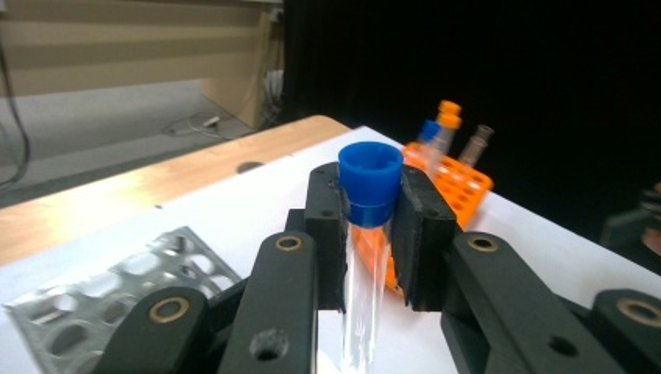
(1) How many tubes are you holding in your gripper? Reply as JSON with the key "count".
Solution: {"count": 1}
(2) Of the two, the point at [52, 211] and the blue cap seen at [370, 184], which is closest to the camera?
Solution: blue cap seen at [370, 184]
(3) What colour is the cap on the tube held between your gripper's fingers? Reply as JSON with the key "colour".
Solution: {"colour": "blue"}
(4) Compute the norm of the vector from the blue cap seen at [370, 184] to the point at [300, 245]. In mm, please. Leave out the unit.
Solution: 28
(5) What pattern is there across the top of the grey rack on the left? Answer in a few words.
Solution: Rows of round holes
